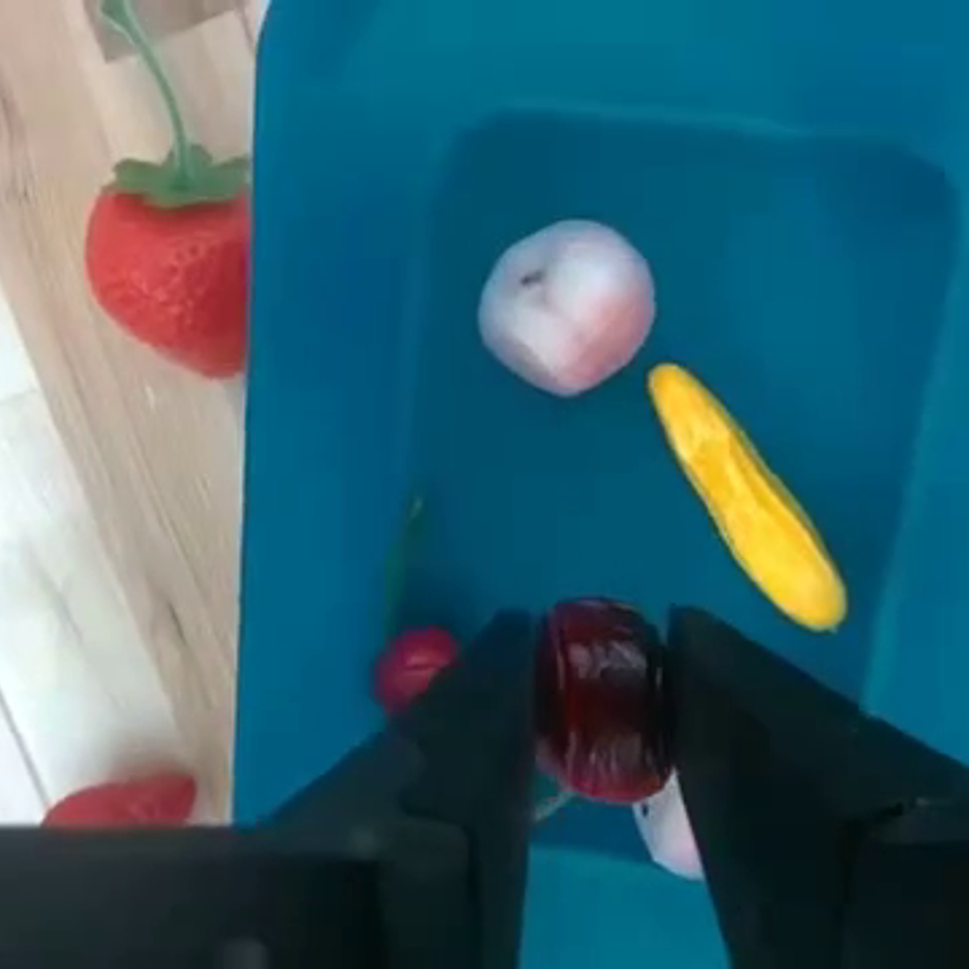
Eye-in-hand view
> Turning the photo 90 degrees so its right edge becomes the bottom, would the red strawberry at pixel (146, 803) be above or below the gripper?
above
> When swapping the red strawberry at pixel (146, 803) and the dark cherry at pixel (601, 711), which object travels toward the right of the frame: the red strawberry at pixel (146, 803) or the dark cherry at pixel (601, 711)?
the red strawberry
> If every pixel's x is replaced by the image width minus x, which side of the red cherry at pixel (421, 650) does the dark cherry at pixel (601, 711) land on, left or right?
left
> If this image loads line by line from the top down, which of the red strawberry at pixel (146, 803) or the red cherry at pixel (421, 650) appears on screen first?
the red cherry
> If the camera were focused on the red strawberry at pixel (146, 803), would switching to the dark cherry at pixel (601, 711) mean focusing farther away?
no
